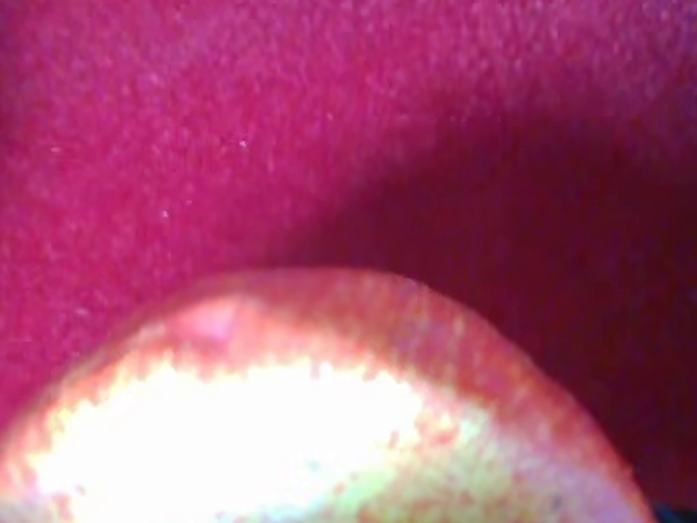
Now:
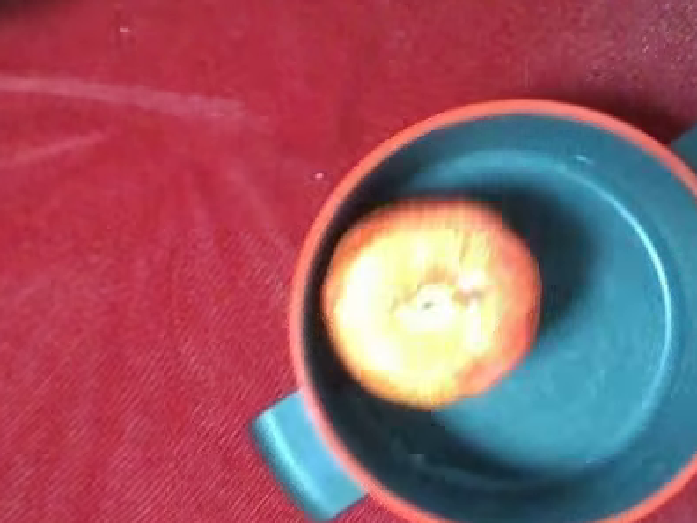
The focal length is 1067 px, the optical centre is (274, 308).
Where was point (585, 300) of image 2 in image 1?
out of view
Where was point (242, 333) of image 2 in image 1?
out of view
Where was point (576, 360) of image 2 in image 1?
out of view
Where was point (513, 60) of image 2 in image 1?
out of view
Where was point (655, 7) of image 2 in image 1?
out of view
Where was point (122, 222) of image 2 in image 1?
out of view
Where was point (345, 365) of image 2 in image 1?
out of view
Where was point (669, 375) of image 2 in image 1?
out of view
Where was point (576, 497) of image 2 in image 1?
out of view
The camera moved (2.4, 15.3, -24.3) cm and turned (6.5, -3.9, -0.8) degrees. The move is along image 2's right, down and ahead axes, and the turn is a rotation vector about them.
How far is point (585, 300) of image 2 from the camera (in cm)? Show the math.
Same point in image 1: out of view, so can't triangulate
Depth by eye ≈ 40.5 cm
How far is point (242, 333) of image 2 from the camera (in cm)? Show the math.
Same point in image 1: out of view, so can't triangulate
Depth by eye ≈ 42.1 cm
